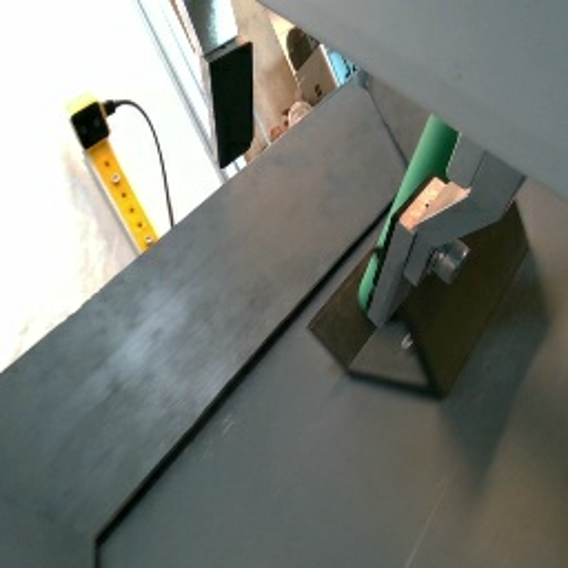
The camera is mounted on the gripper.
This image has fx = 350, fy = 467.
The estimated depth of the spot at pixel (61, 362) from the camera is 0.391 meters.
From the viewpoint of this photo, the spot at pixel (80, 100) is 0.463 meters away.
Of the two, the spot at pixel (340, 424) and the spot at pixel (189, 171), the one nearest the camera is the spot at pixel (340, 424).
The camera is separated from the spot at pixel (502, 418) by 0.161 meters.
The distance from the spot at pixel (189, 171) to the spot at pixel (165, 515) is 0.427 meters.
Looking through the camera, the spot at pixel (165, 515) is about 0.280 meters away.
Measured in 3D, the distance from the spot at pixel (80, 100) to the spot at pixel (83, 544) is 0.403 meters.
